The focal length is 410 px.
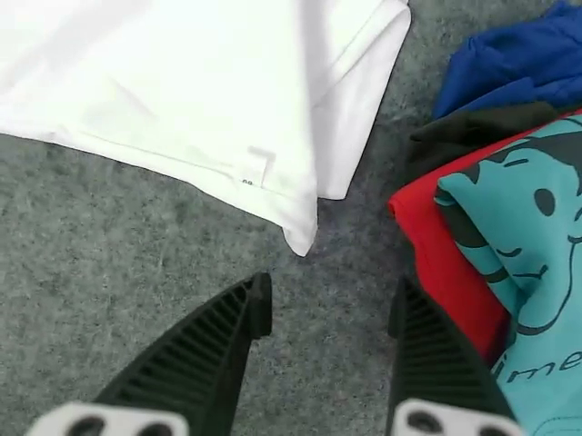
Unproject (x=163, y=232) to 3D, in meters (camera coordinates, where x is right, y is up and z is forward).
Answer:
(-0.072, -0.008, 0.216)

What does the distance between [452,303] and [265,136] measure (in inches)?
4.83

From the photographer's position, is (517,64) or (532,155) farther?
(517,64)

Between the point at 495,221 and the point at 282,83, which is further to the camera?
the point at 282,83

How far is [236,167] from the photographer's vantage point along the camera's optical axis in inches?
8.52

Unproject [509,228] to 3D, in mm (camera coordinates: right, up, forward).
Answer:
(78, -4, 154)

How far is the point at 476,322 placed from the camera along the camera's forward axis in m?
0.184

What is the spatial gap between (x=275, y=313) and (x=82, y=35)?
17.1 cm

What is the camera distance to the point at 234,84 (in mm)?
209

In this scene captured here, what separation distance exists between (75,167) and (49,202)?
22 millimetres

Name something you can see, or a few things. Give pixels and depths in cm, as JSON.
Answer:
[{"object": "bench", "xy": [119, 227], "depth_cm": 21.2}]

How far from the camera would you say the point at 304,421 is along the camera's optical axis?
24.8 centimetres

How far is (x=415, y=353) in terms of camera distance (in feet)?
0.307

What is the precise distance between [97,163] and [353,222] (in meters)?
0.137

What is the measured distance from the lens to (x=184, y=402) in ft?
0.266

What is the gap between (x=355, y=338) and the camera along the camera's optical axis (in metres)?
0.243

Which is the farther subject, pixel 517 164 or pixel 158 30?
pixel 158 30

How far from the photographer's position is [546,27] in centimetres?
20.7
